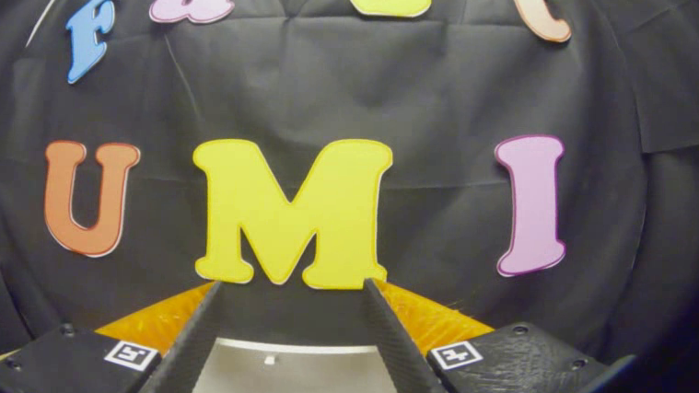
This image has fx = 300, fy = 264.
Given 36 inches, is the point at (543, 191) nearer the camera than that? Write 1 for yes and 0 for no.
1
Given 8 inches, is the point at (318, 151) nearer the camera than that? Write 1 for yes and 0 for no.
0
Given 9 inches, is the point at (371, 46) nearer the camera than that? Write 1 for yes and 0 for no.
0
Given 40 inches, is the point at (417, 213) nearer the camera than that? Write 1 for yes and 0 for no.
1
Given 10 inches, is the point at (96, 50) nearer the camera than that? Write 1 for yes and 0 for no.
0
Given 12 inches, is the point at (387, 218) nearer the camera than that? Write 1 for yes and 0 for no.
0
how far away is the point at (391, 266) from the camera in this shot
I need it in inches. Leave out the unit.
19.4
Tell me how far it is between the point at (391, 266) and the point at (96, 50). I need it in inches. Leave out the unit.
35.1
